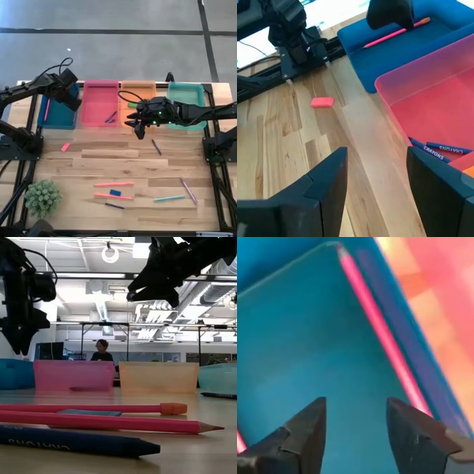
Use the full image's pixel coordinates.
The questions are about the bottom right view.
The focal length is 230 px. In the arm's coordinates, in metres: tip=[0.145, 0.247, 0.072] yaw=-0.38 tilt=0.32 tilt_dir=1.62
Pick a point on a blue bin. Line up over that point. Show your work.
Blue bin: pixel (288, 344)
Where the gripper would land: (365, 385)
Gap right in the picture ≈ -0.066 m
Gap up in the picture ≈ 0.035 m
Picture right, in the arm's axes = (cos(yaw), sin(yaw)) = (cos(-0.38), sin(-0.38)) = (0.929, -0.371)
Picture up, in the arm's axes = (-sin(yaw), cos(yaw)) = (0.371, 0.929)
Move = gap right * picture right + gap up * picture up = -0.066 * (0.929, -0.371) + 0.035 * (0.371, 0.929) = (-0.048, 0.057) m
Goal = tip + move = (0.145, 0.247) + (-0.048, 0.057) = (0.097, 0.304) m
Distance to move = sqrt((-0.048)^2 + 0.057^2) = 0.075 m
Lined up before moving (within 0.02 m)? 0.075 >= 0.02, so no
